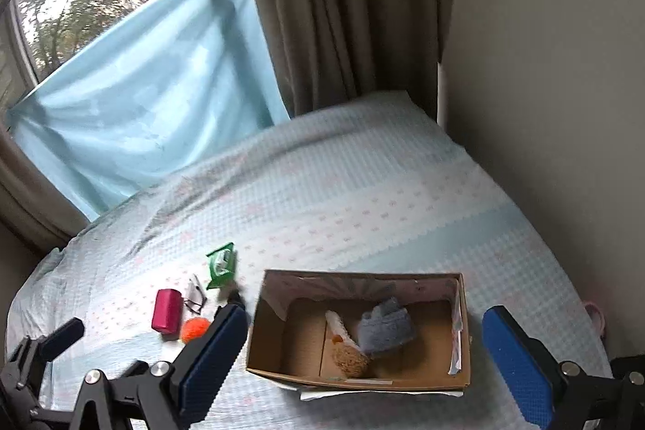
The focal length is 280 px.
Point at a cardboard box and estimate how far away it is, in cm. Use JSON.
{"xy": [289, 350], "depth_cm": 44.3}
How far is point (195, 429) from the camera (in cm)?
36.6
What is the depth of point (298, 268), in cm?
54.9
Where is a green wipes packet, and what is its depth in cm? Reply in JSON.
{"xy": [221, 262], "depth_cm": 53.7}
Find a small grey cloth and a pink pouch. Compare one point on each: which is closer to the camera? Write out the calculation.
Small grey cloth: at (385, 328), depth ~ 38.8 cm
Pink pouch: at (168, 305), depth ~ 49.0 cm
Comparison: 38.8 < 49.0
Closer: small grey cloth
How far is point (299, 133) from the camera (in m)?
0.741
